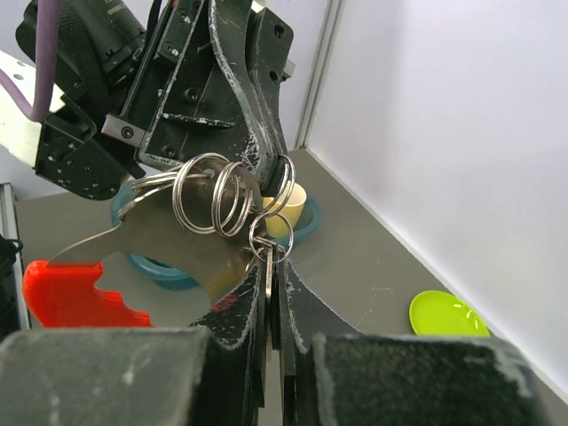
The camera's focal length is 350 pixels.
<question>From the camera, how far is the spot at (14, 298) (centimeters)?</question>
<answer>Roughly 52.5 cm</answer>
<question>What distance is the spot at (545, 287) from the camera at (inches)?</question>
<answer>Roughly 23.5 in</answer>
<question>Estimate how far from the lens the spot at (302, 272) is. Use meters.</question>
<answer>Roughly 0.680 m</answer>
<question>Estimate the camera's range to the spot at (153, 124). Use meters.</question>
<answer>Roughly 0.163 m</answer>
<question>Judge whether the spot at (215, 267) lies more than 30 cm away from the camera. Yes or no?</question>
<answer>No</answer>
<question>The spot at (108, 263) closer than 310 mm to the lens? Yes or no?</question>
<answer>No</answer>
